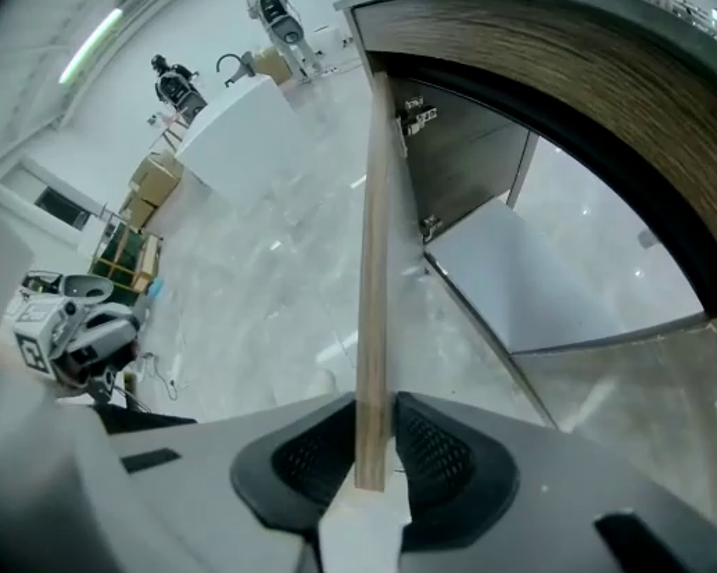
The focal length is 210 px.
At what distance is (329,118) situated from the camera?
1511 millimetres

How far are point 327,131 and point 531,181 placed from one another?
1.45 meters

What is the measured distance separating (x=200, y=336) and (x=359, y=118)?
73.68 inches

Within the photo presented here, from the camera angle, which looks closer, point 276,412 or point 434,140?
point 276,412

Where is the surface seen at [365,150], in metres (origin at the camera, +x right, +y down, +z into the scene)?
(0.028, -0.841, 1.168)

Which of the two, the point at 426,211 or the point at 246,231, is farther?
the point at 246,231

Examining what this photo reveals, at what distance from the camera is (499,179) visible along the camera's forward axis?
51.7 centimetres

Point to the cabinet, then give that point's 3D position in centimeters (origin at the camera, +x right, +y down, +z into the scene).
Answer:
(476, 153), at (26.5, -31.2, 39.1)

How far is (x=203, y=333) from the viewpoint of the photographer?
3.798ft

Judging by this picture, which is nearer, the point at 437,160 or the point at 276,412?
the point at 276,412

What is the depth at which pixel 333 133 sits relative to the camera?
1.38 metres

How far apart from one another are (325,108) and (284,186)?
104.9 cm

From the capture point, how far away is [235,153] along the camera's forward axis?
1.13 metres

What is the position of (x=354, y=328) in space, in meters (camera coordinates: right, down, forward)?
(-0.018, 0.166, 0.825)

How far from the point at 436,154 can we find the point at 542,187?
0.80 metres

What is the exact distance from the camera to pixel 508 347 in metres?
0.42

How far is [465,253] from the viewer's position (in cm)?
54.1

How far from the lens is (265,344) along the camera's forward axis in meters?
0.96
